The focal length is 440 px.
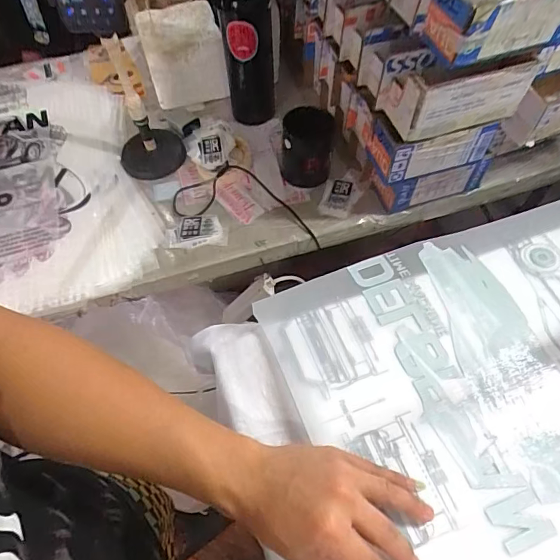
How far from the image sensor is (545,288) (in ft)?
1.540

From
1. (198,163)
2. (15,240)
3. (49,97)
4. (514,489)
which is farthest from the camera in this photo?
(49,97)

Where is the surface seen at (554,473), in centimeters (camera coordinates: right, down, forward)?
(23.4, 16.5, 37.9)

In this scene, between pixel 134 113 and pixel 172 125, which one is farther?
pixel 172 125

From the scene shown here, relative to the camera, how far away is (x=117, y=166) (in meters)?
0.762

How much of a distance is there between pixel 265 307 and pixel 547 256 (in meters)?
0.313

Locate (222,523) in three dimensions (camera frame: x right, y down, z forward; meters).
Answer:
(-0.146, 0.617, 1.125)

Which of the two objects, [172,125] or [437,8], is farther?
[172,125]

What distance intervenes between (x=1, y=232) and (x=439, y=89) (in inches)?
25.01

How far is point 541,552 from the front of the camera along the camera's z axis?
0.348 m

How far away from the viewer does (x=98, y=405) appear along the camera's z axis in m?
0.314

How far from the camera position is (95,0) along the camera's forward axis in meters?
0.530

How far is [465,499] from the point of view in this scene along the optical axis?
36.9 cm

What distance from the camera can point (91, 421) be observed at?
31.0 cm

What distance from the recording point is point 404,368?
42.9cm

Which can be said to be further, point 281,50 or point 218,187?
point 281,50

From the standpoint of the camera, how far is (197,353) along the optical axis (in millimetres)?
507

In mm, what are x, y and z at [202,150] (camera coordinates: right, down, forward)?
(-133, -221, 758)

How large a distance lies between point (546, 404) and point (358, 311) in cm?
19.0

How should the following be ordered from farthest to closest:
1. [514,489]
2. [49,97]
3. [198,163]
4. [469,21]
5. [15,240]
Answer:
[49,97]
[198,163]
[15,240]
[469,21]
[514,489]

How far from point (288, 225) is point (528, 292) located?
33.9cm

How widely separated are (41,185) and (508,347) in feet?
2.325

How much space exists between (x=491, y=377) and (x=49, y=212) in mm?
654
